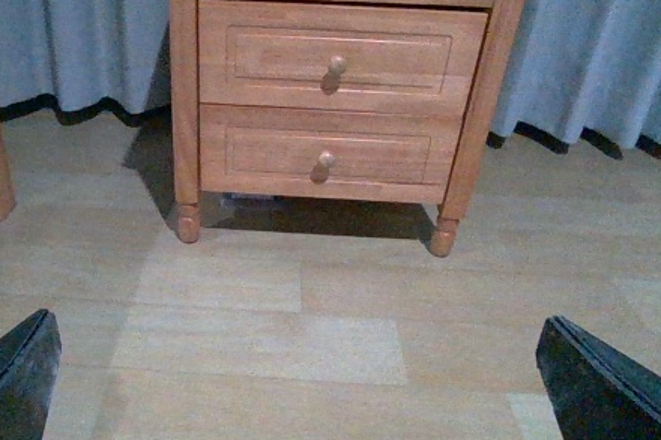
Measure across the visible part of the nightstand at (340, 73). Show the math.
Actual size ~ 44.6 cm
Edges: (169, 63), (501, 83)
Apparent size = sqrt((501 - 169)**2 + (83 - 63)**2) = 333 px
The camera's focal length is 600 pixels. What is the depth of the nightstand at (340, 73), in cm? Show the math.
Distance = focal length * actual size / apparent size = 600 * 44.6 / 333 = 80.4 cm
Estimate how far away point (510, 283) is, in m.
0.92
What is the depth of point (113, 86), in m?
1.26
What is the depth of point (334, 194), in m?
0.91
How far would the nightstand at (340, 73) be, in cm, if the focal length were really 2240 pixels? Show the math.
Distance = focal length * actual size / apparent size = 2240 * 44.6 / 333 = 300.0 cm
